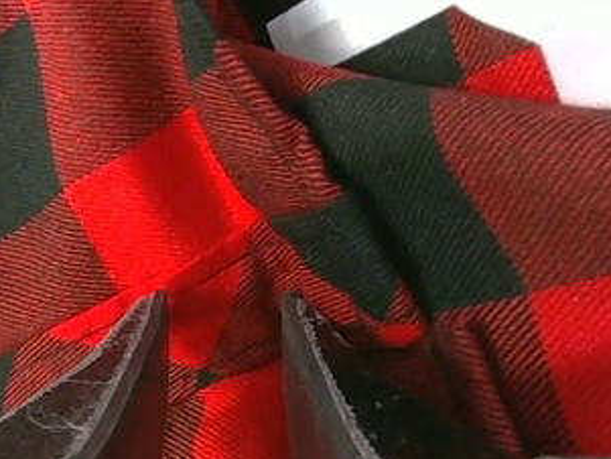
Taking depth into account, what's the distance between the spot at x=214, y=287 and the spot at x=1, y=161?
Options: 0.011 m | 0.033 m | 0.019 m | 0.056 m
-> 0.056 m
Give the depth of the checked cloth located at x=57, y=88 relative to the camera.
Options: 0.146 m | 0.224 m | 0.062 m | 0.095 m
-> 0.146 m
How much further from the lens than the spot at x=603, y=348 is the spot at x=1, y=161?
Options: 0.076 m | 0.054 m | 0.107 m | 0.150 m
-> 0.054 m
